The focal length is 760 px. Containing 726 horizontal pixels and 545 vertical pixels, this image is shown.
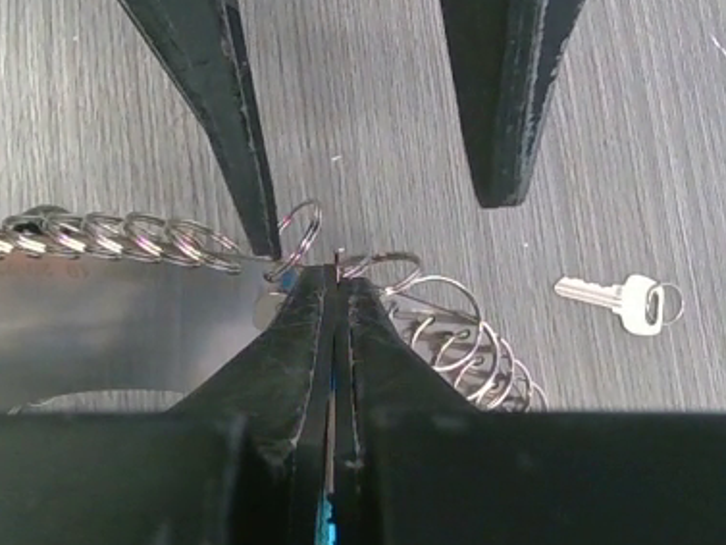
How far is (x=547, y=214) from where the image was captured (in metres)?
0.31

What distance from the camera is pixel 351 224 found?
0.28 metres

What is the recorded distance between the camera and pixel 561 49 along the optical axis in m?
0.13

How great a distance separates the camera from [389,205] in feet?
0.94

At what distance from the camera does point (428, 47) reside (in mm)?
296

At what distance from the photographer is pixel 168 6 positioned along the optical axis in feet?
0.35

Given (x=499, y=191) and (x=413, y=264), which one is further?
(x=413, y=264)

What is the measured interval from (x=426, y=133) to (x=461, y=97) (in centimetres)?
13.4

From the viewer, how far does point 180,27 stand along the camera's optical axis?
0.360ft

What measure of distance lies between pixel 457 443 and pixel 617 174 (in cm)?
30.8

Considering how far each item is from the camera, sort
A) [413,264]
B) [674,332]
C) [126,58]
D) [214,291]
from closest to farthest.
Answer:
[214,291] < [126,58] < [413,264] < [674,332]

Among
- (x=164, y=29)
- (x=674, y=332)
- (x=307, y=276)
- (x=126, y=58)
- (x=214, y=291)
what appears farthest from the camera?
(x=674, y=332)

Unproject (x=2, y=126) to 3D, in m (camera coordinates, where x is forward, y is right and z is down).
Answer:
(0.244, -0.120, -0.049)

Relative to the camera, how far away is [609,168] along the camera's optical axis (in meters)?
0.32

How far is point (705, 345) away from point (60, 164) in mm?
268

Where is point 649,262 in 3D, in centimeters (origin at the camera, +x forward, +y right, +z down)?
(32.2, 12.1, -0.4)

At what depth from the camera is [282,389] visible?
88 mm

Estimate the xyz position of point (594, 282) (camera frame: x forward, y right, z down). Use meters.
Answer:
(0.312, 0.094, 0.003)

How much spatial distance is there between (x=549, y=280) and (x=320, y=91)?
11.8 centimetres

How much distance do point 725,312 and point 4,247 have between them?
0.29 meters

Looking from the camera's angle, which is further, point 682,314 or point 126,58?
point 682,314
